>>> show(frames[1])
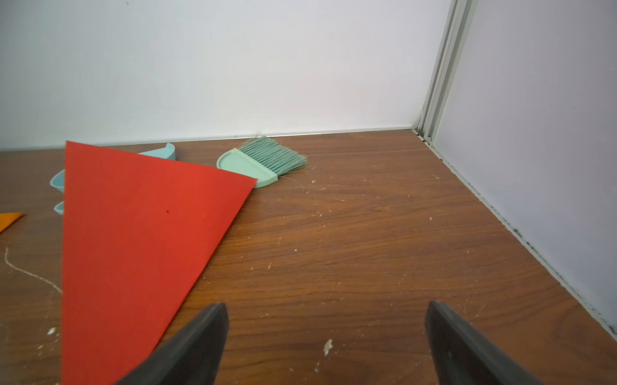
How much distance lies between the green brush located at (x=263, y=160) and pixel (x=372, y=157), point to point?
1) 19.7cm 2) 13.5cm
1
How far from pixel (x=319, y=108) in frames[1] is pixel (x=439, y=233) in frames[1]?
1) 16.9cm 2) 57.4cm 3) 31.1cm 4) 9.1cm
3
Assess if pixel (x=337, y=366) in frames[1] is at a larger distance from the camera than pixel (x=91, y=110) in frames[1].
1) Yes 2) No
2
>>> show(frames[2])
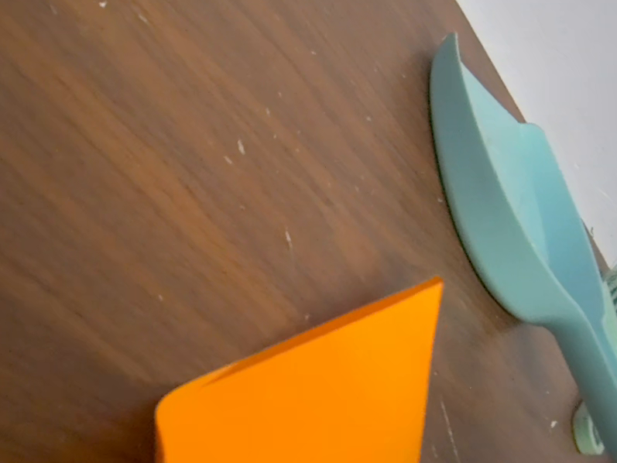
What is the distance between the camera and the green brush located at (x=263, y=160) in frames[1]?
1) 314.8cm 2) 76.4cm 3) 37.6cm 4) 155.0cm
3
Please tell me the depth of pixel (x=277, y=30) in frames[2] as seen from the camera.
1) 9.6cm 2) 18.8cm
2
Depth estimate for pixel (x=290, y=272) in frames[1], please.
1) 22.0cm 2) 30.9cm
1
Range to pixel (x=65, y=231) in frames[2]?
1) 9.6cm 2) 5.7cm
1
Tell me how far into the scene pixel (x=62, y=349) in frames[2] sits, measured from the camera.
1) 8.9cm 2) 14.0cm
1
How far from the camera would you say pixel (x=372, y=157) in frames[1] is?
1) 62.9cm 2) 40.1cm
2
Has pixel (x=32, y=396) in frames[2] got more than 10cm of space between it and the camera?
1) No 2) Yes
1
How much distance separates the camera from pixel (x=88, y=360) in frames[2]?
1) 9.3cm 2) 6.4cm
1
